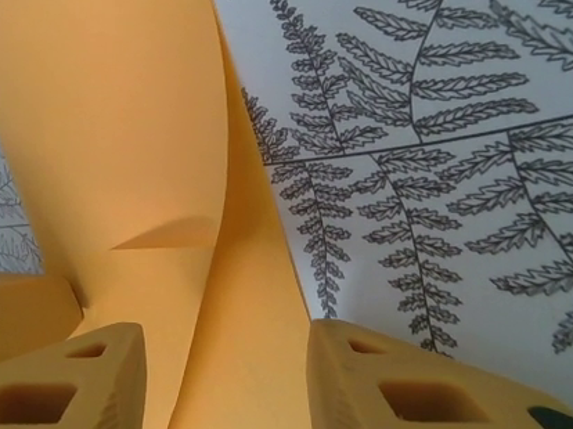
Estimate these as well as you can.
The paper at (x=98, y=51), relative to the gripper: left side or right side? Left.
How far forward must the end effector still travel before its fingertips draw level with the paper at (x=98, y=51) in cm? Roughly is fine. Around 6 cm.
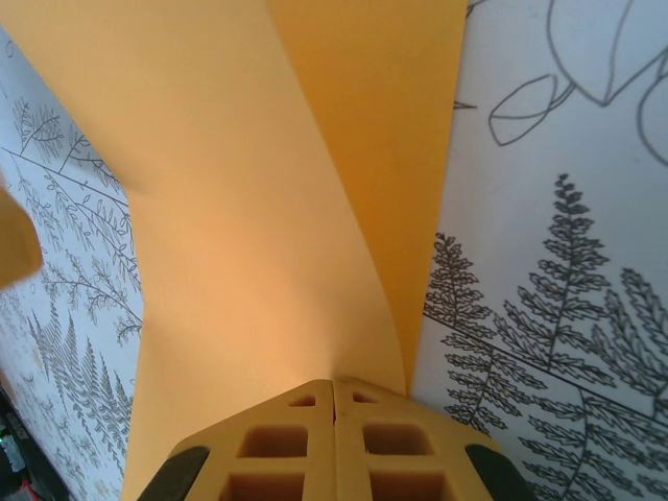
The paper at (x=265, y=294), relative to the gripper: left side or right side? Left.
